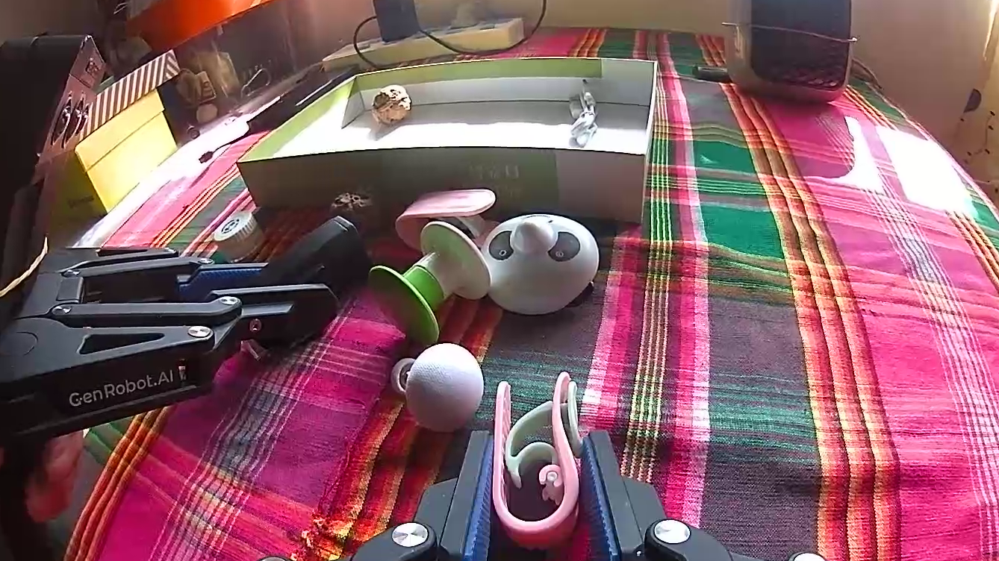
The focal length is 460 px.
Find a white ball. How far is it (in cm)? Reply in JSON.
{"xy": [443, 384], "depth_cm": 12.7}
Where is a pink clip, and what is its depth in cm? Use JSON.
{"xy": [559, 475], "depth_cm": 10.9}
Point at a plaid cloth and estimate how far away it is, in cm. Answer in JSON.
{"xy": [825, 347], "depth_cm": 14.5}
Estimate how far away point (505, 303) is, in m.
0.167
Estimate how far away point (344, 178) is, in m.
0.221
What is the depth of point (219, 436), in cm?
14.3
